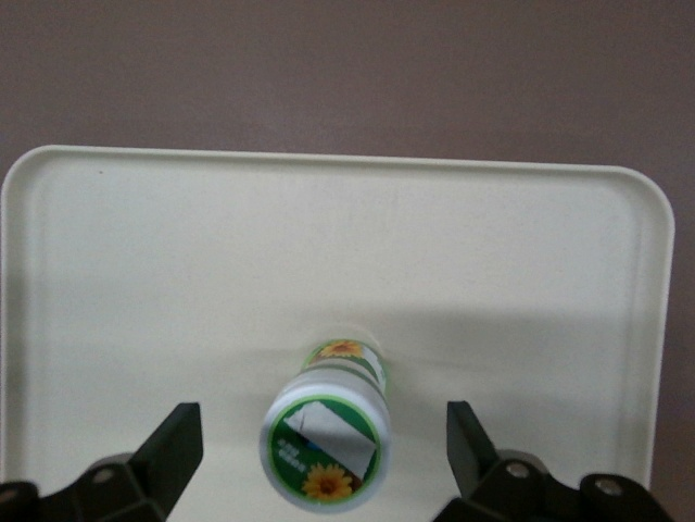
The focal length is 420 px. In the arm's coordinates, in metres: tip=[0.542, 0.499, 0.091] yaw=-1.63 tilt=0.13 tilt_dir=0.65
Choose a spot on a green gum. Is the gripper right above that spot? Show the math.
Green gum: pixel (327, 446)
Spot straight below the gripper: (331, 393)
Error right in the image ~ -0.002 m
Error up in the image ~ -0.022 m
Image right, in the arm's axes = (cos(yaw), sin(yaw)) = (cos(-1.63), sin(-1.63)) = (-0.059, -0.998)
Image up, in the arm's axes = (-sin(yaw), cos(yaw)) = (0.998, -0.059)
Move = error right * image right + error up * image up = -0.002 * (-0.059, -0.998) + (-0.022) * (0.998, -0.059) = (-0.022, 0.003) m
Goal = tip + move = (0.542, 0.499) + (-0.022, 0.003) = (0.520, 0.502) m
Distance to move = sqrt((-0.022)**2 + 0.003**2) = 0.022 m
Lined up (within 0.02 m)? 0.022 >= 0.02, so no
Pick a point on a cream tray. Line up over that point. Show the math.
Cream tray: pixel (131, 273)
Spot straight below the gripper: (331, 393)
Error right in the image ~ -0.134 m
Error up in the image ~ 0.045 m
Image right, in the arm's axes = (cos(yaw), sin(yaw)) = (cos(-1.63), sin(-1.63)) = (-0.059, -0.998)
Image up, in the arm's axes = (-sin(yaw), cos(yaw)) = (0.998, -0.059)
Move = error right * image right + error up * image up = -0.134 * (-0.059, -0.998) + 0.045 * (0.998, -0.059) = (0.053, 0.131) m
Goal = tip + move = (0.542, 0.499) + (0.053, 0.131) = (0.595, 0.630) m
Distance to move = sqrt(0.053**2 + 0.131**2) = 0.141 m
Lined up before the move (within 0.02 m)? 0.141 >= 0.02, so no
